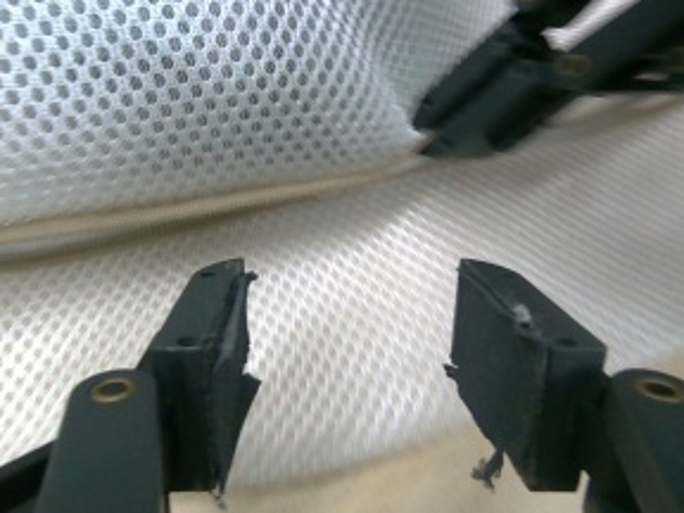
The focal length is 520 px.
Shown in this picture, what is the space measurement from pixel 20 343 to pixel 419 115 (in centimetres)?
12.7

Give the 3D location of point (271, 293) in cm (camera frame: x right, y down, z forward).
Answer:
(-1.8, 0.9, 13.1)

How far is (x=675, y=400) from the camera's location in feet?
0.218

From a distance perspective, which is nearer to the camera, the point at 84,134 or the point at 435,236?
the point at 84,134

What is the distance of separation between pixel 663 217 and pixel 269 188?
0.451ft

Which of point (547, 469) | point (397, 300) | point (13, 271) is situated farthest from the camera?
point (397, 300)

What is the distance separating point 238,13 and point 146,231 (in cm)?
6.0

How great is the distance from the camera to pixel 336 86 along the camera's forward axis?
0.146m

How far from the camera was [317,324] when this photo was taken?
0.444 feet

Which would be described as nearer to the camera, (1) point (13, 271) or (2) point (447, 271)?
(1) point (13, 271)

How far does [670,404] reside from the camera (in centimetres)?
6.5

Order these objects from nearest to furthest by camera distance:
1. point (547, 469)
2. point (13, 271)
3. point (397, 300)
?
point (547, 469) < point (13, 271) < point (397, 300)

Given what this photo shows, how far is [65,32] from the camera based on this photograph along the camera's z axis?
0.380 ft

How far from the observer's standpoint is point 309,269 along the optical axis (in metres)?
0.137

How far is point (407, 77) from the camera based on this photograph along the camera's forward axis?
162mm

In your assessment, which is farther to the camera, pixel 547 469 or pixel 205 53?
pixel 205 53

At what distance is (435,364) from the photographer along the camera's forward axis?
5.59 inches

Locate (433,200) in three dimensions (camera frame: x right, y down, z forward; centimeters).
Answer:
(2.8, -1.7, 16.4)

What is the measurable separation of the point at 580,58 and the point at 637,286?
0.079 m

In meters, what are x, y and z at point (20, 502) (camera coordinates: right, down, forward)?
(-0.038, 0.029, 0.058)

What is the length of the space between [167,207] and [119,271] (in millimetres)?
20

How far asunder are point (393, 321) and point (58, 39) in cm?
10.9

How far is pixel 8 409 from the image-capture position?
10.1cm
